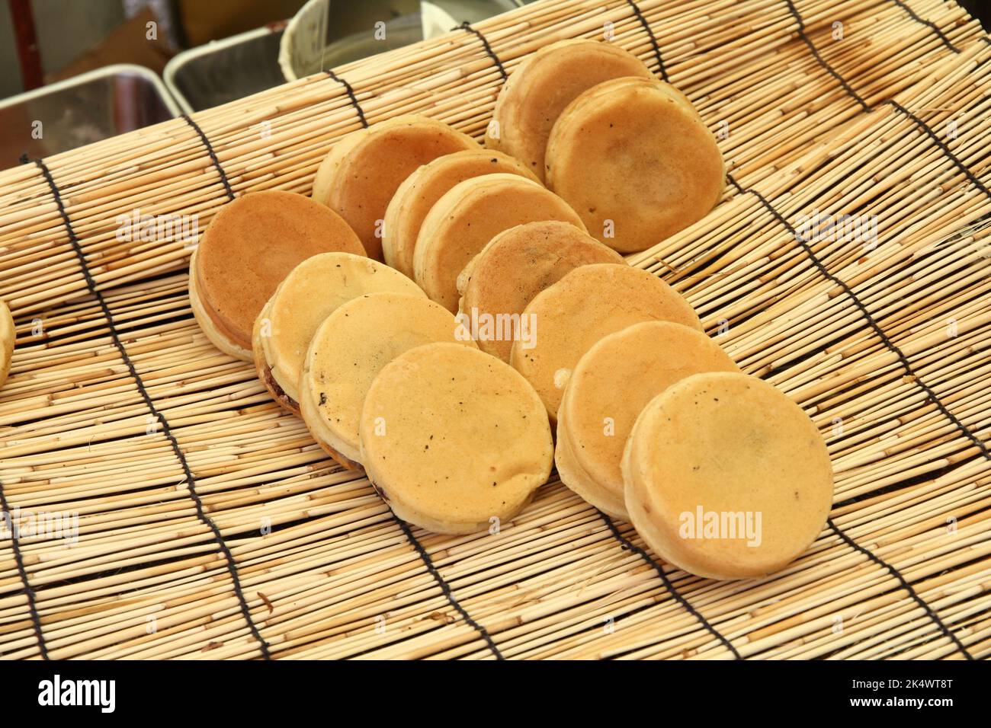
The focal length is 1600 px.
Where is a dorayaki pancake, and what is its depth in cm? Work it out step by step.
Location: (726, 477)
Endpoints: (643, 412), (811, 541)
Apparent span = sqrt((811 - 643)^2 + (541 - 412)^2) = 212 px
Physical span ≈ 8.0 cm
Distance from the camera = focal length * physical span / apparent span = 1600 * 8.0 / 212 = 60.4 cm
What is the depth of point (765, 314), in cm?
71.9
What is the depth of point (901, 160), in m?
0.752
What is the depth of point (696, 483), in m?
0.599
